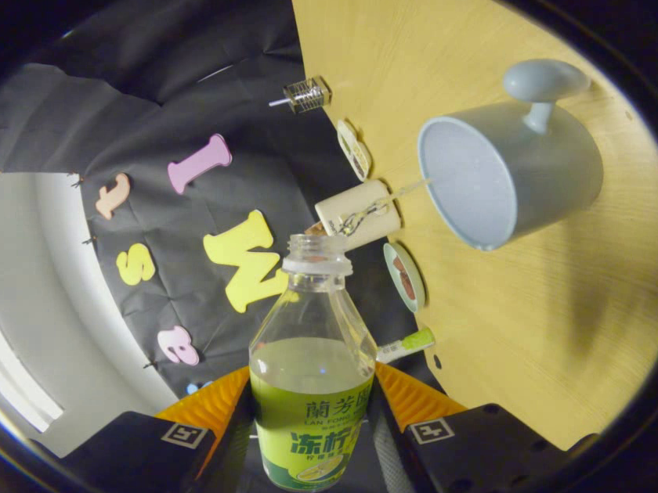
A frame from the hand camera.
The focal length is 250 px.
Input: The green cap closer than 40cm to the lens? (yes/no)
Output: No.
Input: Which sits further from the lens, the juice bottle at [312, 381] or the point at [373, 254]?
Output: The point at [373, 254].
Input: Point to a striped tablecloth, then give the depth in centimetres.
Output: Striped tablecloth not found.
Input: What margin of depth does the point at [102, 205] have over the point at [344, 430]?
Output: Approx. 79.5cm.
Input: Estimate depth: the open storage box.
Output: Open storage box not found.
